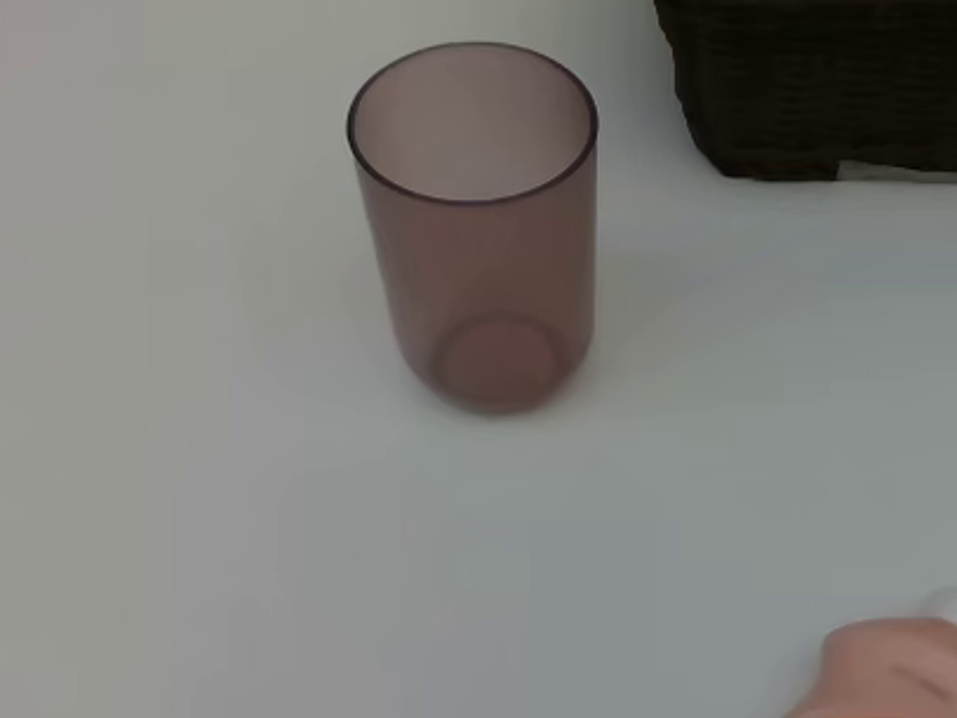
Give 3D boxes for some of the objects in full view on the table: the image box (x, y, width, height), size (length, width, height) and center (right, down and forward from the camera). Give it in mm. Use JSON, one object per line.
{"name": "translucent brown cup", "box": [348, 42, 252, 370], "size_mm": [69, 67, 99], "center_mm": [4, -34, 448]}

